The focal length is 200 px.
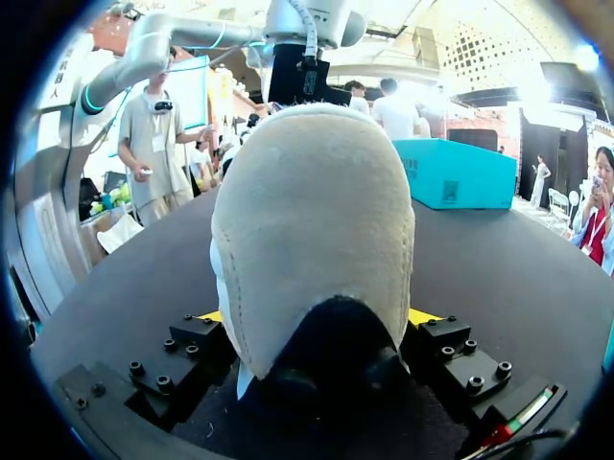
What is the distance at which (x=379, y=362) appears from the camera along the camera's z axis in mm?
53

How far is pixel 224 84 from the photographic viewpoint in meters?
3.58

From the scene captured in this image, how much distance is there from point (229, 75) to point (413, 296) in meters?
6.03

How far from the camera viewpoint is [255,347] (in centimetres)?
5.6

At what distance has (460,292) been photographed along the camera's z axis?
0.14 meters

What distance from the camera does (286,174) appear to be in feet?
0.18

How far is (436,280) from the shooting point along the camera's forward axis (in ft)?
0.54

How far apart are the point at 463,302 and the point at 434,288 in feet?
0.10

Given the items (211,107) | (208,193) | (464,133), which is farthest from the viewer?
(464,133)

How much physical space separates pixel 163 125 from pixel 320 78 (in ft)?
3.62

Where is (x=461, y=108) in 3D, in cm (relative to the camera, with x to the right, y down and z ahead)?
(422.8, -381.4, 403.5)

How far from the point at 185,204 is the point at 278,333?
0.62 metres

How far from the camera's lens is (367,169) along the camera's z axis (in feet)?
0.18

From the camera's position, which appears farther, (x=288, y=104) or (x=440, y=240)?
(x=440, y=240)

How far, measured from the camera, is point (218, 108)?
352.4cm

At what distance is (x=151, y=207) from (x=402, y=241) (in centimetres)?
116.9

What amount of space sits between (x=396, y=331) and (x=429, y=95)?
21.610 feet

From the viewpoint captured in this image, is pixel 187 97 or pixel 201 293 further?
pixel 187 97

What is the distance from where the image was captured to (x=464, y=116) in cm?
410.0

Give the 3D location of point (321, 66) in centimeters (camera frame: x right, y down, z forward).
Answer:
(0.1, -20.7, 18.3)

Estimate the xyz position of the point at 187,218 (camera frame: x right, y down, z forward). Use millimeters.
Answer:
(-301, -40, 383)

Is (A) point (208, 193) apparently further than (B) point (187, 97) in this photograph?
No

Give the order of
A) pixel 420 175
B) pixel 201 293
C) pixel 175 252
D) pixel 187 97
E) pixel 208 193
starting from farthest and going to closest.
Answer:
pixel 187 97 → pixel 208 193 → pixel 420 175 → pixel 175 252 → pixel 201 293
